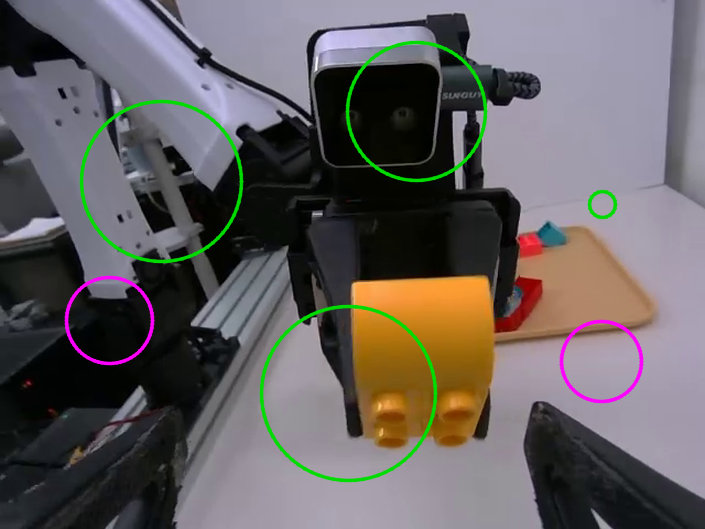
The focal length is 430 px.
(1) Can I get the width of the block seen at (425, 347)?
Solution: 31mm
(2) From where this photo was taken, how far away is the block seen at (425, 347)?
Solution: 95mm
